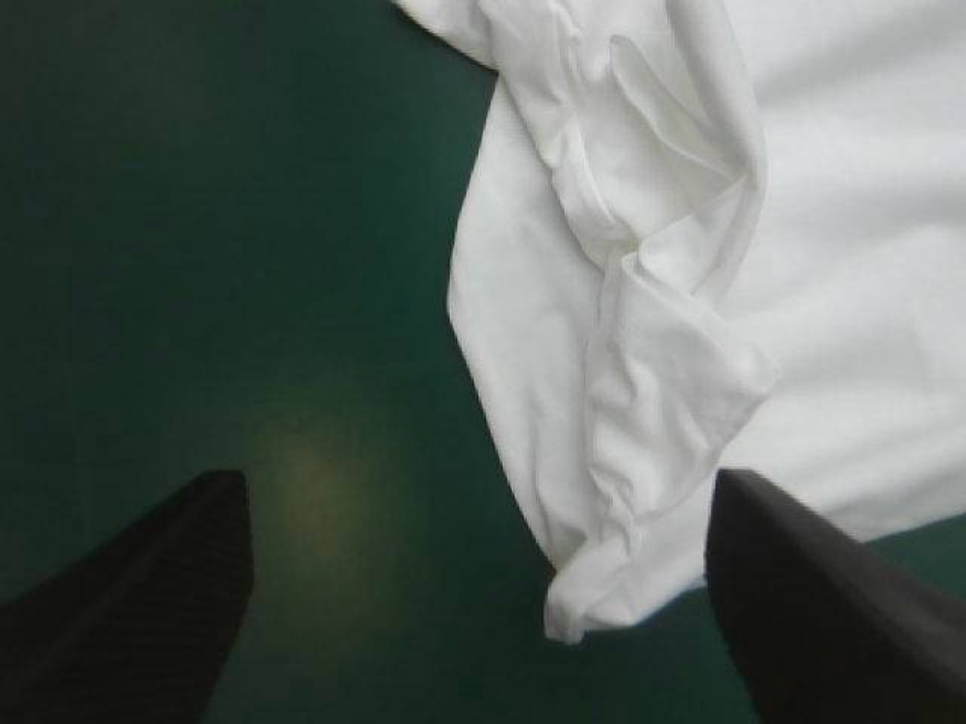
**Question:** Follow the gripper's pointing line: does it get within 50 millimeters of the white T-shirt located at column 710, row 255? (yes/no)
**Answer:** no

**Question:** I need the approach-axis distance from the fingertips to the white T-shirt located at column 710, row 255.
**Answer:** roughly 16.5 centimeters

